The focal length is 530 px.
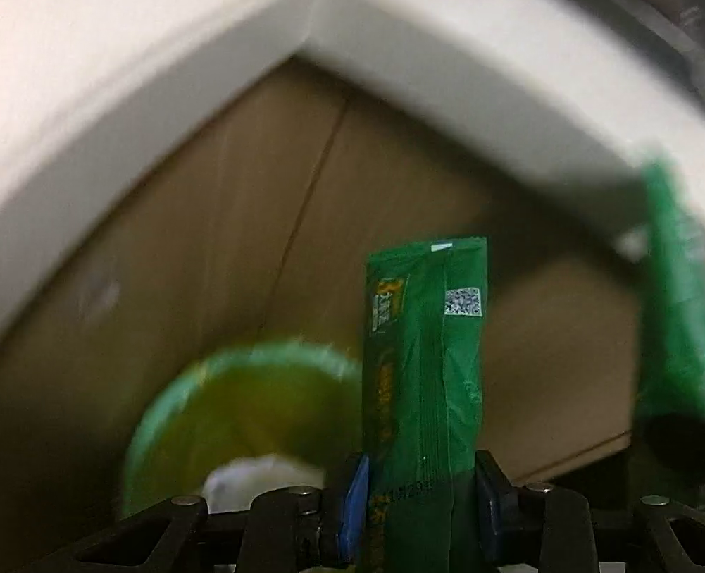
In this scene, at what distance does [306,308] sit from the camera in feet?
1.64

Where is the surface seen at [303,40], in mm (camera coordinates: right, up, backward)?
(-31, 139, -275)

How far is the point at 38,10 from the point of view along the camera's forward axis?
0.17 metres

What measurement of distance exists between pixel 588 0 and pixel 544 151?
0.600 ft

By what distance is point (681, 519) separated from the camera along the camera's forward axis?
0.241 ft

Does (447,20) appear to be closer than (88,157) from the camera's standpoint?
No

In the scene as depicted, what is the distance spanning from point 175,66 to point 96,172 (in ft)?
0.16

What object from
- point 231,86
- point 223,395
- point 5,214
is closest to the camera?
point 5,214

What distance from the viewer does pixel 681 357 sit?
0.18 metres

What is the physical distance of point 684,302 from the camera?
0.19 m

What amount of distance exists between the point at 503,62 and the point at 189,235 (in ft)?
0.71

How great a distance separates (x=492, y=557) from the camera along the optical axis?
3.78 inches

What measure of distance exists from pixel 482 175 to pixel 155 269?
20.9 centimetres

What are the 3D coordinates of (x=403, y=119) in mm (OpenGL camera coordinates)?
(29, 103, -311)

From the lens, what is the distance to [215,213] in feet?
1.16

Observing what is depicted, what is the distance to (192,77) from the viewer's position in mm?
199

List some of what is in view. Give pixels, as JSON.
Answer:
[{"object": "green wrapper", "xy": [424, 381]}]
